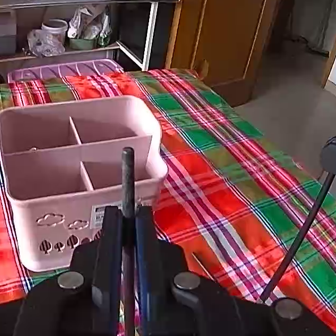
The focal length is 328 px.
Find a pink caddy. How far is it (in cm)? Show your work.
Pixel: (76, 174)
Edge pixels: (5, 193), (167, 167)
Size in pixels = sqrt((167 - 5)**2 + (193 - 167)**2) = 164 px
Actual size ~ 15.7 cm
Distance = focal length * actual size / size in pixels = 328 * 15.7 / 164 = 31.4 cm
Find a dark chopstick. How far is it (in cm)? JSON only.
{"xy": [128, 179], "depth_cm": 12.4}
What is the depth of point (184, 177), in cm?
45.7
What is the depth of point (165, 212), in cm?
40.0
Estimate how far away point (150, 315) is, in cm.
7.3
